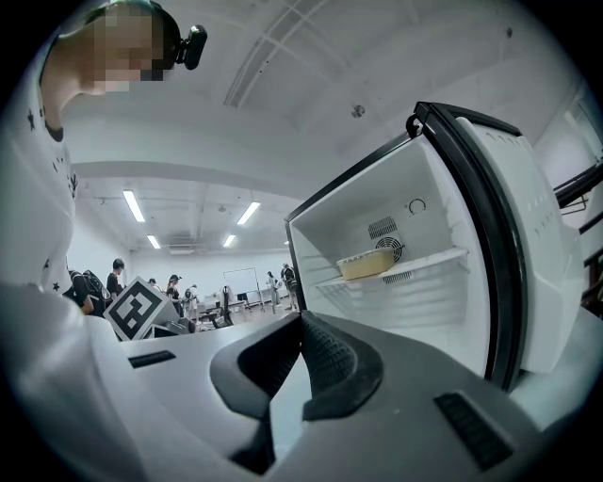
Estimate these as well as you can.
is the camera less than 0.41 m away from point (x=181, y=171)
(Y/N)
N.
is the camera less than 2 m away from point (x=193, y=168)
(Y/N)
Y.
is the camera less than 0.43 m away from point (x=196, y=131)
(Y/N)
N.
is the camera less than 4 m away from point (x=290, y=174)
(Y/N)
Y.
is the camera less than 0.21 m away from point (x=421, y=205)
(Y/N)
N.
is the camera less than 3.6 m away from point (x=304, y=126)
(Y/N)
Y.
